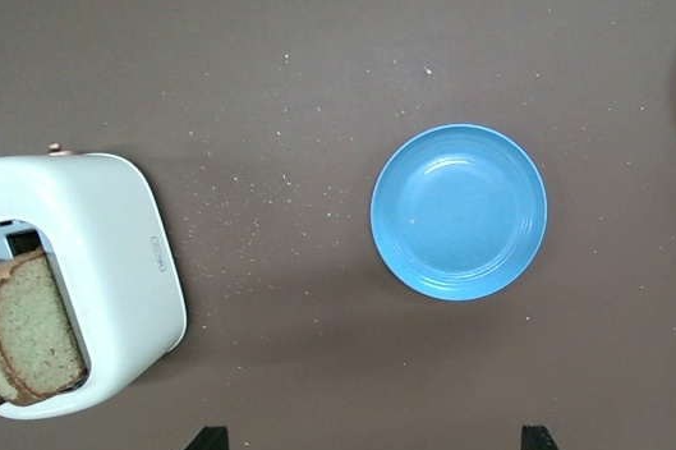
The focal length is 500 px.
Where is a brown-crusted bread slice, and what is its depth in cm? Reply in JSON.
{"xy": [38, 358], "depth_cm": 37.1}
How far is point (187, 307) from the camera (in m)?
0.573
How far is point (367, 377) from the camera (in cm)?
60.5
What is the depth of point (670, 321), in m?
0.619
